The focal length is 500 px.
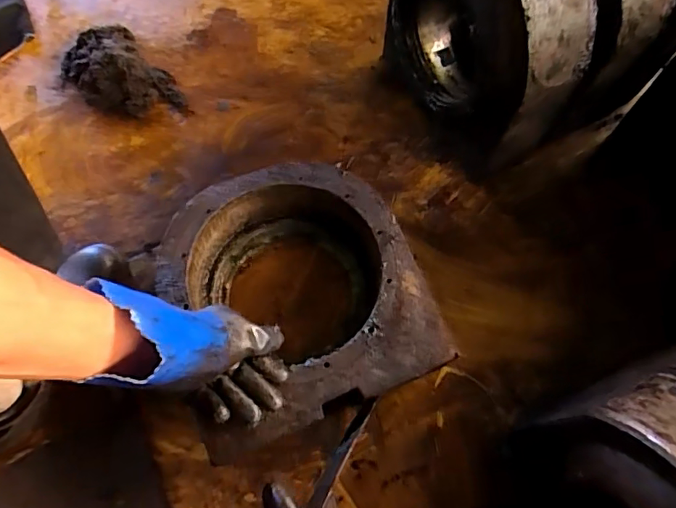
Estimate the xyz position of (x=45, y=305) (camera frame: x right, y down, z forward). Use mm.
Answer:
(-198, 35, 335)

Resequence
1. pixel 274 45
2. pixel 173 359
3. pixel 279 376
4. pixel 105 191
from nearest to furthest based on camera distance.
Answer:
1. pixel 173 359
2. pixel 279 376
3. pixel 105 191
4. pixel 274 45

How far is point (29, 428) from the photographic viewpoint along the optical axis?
0.614 metres

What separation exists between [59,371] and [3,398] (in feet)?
0.784

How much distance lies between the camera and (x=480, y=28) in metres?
0.586

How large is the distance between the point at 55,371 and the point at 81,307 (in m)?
0.051

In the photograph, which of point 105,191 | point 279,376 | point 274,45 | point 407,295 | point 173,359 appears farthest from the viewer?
point 274,45

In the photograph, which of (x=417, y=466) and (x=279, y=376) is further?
(x=417, y=466)

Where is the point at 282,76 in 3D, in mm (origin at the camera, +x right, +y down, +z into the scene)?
(-93, -298, 831)

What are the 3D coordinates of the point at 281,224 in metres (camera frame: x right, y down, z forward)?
(-0.080, -0.042, 0.705)

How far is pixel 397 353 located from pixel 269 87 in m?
0.507

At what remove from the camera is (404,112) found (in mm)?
814

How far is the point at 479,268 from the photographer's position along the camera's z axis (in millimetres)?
717

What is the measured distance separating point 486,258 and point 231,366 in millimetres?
403

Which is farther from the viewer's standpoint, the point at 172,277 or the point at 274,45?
the point at 274,45

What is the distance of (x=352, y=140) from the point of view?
31.21 inches

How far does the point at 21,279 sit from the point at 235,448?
27.4 cm

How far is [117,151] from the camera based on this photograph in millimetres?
765

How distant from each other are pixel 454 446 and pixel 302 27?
71.9cm

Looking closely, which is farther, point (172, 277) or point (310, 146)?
point (310, 146)

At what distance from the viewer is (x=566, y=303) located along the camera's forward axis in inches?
27.41

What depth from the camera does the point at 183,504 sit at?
58.5cm

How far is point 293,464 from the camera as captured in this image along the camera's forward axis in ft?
1.990
